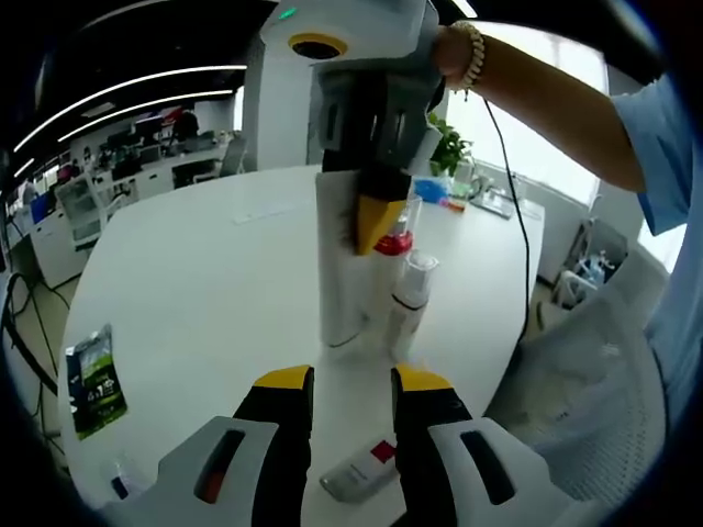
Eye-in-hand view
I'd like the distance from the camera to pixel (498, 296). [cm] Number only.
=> 35.1
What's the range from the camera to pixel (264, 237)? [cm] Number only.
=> 44.3
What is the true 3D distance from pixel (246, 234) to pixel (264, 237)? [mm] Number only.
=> 47
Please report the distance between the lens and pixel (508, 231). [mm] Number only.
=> 669
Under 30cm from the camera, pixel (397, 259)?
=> yes
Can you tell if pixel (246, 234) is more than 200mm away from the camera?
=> yes
